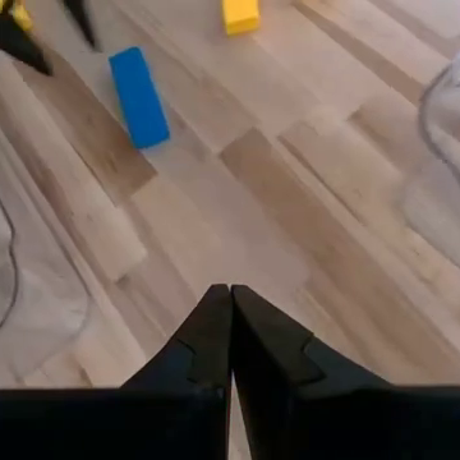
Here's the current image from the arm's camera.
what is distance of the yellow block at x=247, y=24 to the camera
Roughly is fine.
Roughly 35cm.

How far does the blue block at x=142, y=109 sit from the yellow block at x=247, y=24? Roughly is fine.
About 11cm apart.

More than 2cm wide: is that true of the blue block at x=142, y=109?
Yes

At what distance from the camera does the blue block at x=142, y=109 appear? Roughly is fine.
About 34cm.

